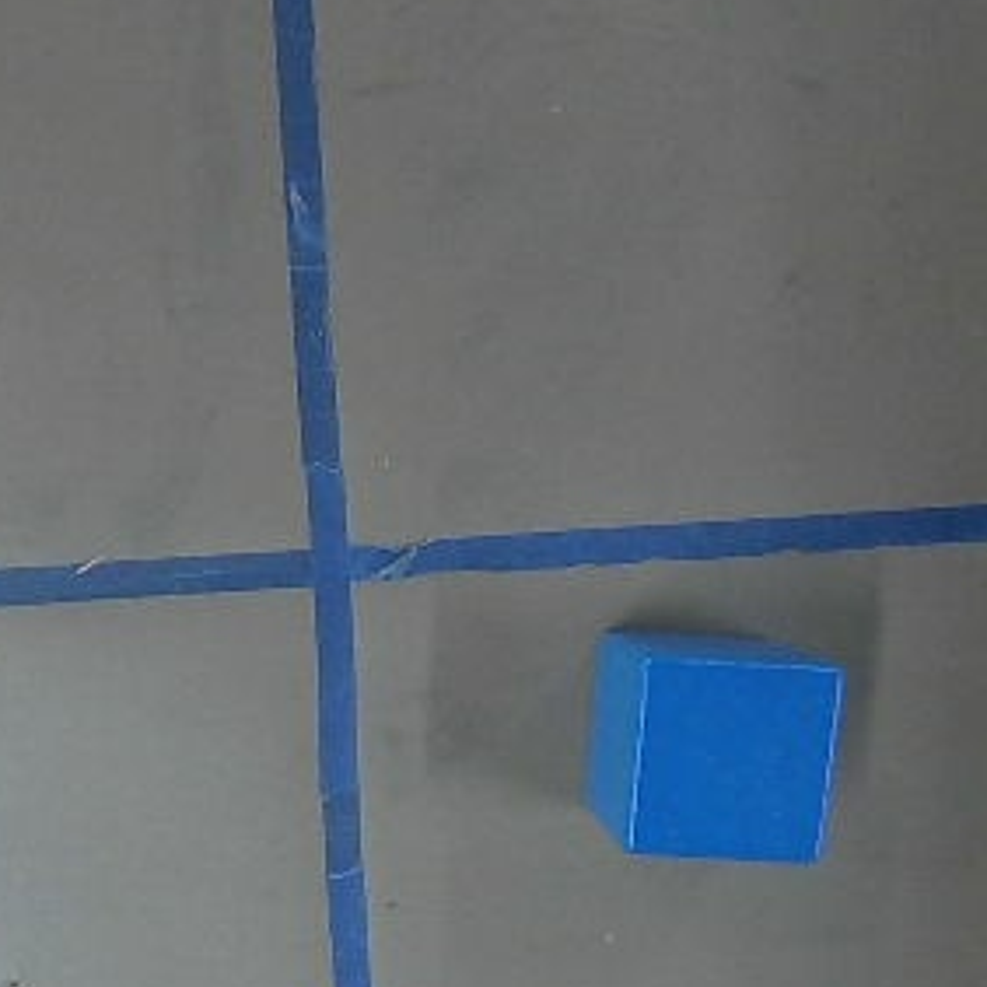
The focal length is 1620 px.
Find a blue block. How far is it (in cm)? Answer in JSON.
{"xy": [712, 726], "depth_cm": 38.6}
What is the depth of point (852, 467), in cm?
42.7
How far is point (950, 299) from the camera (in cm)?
42.1
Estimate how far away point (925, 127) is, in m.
0.41
